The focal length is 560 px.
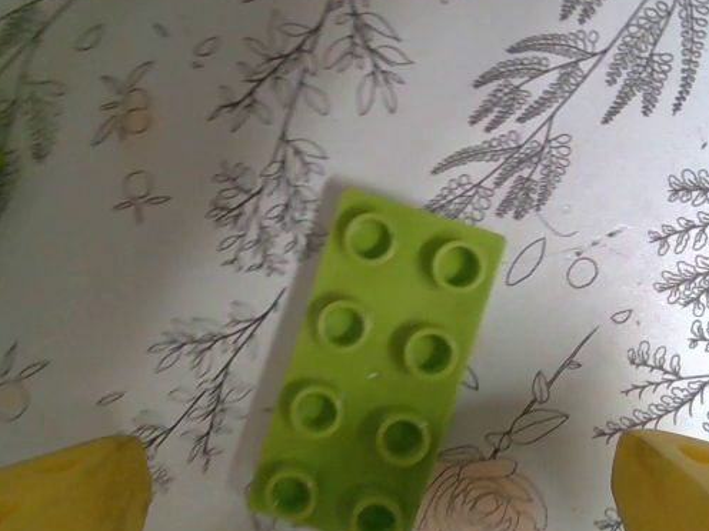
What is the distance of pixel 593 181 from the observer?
0.353 ft

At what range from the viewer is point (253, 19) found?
0.109m

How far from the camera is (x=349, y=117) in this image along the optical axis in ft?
0.358

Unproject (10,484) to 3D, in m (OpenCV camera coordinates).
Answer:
(-0.046, 0.029, 0.075)

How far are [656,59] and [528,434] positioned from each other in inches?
3.09

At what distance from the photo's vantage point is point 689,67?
105 mm

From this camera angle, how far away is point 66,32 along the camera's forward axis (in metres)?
0.111

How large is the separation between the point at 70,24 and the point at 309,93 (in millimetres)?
50

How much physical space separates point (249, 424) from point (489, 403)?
0.160 ft

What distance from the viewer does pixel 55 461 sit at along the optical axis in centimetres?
8.3

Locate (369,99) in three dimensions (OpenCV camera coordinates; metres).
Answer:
(0.003, -0.033, 0.109)

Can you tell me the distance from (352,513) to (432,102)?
0.259 ft

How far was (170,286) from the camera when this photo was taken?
0.113 metres

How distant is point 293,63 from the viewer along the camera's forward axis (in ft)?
0.358

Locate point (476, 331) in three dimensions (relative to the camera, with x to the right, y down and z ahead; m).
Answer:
(0.023, 0.012, 0.102)

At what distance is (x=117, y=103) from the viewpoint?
0.111 m

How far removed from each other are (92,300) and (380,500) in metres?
0.069

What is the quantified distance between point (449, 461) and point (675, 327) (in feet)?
0.172
